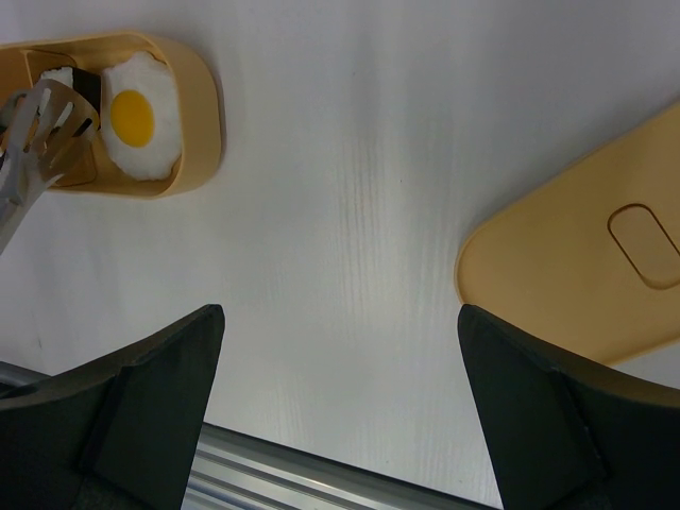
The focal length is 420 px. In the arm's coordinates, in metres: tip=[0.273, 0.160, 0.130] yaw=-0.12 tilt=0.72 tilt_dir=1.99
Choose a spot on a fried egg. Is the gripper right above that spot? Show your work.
Fried egg: pixel (140, 108)
Going straight down, the gripper lands at: (421, 242)
Gap right in the picture ≈ -0.200 m
Gap up in the picture ≈ 0.085 m
Picture right, in the arm's axes = (cos(yaw), sin(yaw)) = (cos(-0.12), sin(-0.12)) = (0.993, -0.120)
Picture up, in the arm's axes = (-sin(yaw), cos(yaw)) = (0.120, 0.993)
Move = gap right · picture right + gap up · picture up = -0.200 · (0.993, -0.120) + 0.085 · (0.120, 0.993) = (-0.188, 0.108) m
Goal = tip + move = (0.273, 0.160) + (-0.188, 0.108) = (0.085, 0.268) m
Length of the move = √((-0.188)² + 0.108²) = 0.217 m
Lined up (within 0.02 m)? 0.217 ≥ 0.02, so no
